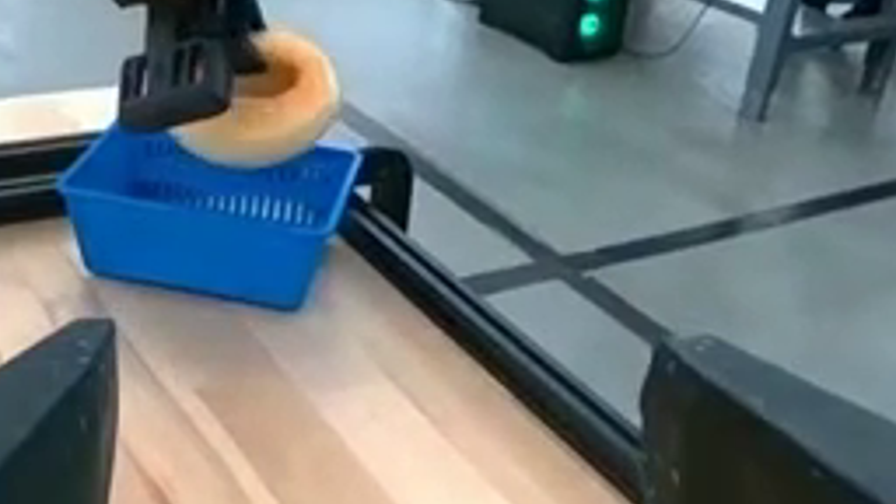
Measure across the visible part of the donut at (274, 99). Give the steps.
Physical size ≈ 8.2 cm
Edges: (223, 164), (321, 49)
Size in the image = √((321 - 223)² + (164 - 49)²) = 151 px
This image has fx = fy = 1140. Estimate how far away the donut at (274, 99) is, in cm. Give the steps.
Depth = focal length · physical size / size in the image = 1140 · 8.2 / 151 = 61.9 cm
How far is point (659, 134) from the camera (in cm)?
314.5
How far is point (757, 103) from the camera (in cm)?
330.4
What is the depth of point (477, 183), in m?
2.770
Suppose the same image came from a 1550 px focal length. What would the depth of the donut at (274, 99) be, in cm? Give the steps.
Depth = focal length · physical size / size in the image = 1550 · 8.2 / 151 = 84.2 cm
